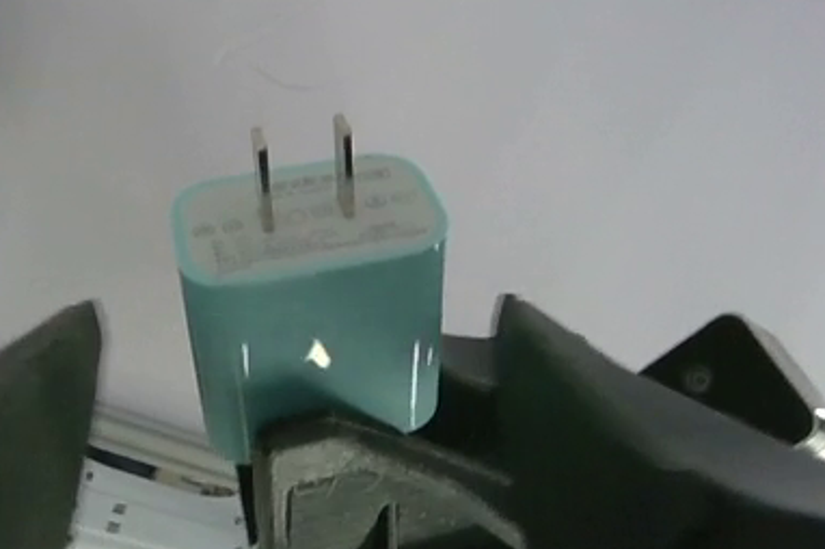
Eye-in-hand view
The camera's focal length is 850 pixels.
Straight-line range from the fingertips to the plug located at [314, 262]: 3cm.
